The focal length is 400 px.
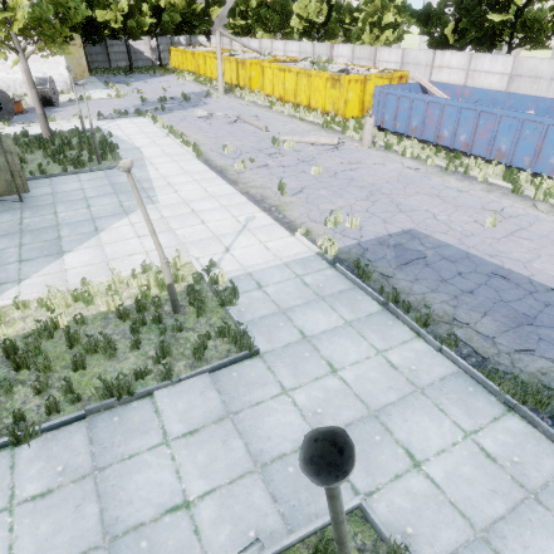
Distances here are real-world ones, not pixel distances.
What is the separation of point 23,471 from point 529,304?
9804 millimetres

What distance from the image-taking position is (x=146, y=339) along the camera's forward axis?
25.8 feet

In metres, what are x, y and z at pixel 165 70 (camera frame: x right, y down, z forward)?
(-13.87, -25.64, 49.34)

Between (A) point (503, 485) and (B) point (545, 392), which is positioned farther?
(B) point (545, 392)

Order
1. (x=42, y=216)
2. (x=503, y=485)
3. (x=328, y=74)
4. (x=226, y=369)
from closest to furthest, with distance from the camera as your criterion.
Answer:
(x=503, y=485) < (x=226, y=369) < (x=42, y=216) < (x=328, y=74)

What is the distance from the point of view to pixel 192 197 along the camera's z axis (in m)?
14.1

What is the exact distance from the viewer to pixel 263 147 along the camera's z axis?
774 inches

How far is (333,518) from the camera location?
2.58 meters

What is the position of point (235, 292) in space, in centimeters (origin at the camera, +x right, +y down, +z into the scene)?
(-91, 32, 885)

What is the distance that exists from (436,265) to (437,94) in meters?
16.3

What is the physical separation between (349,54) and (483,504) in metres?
35.5

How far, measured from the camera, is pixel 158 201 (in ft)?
45.5

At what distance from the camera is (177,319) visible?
25.8 feet

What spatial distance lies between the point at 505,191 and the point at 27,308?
15.5m

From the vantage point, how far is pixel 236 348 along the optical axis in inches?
301

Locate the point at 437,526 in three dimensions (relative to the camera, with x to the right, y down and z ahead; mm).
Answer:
(1970, 3053, 4992)

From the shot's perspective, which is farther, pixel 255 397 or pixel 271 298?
pixel 271 298

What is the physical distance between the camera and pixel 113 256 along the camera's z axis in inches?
418

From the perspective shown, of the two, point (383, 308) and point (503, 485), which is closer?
point (503, 485)

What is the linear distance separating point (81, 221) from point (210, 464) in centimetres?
957

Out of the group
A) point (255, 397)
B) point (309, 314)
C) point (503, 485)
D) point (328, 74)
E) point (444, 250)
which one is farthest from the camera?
point (328, 74)

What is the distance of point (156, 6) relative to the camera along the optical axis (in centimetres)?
4966

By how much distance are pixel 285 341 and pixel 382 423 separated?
2.38 metres
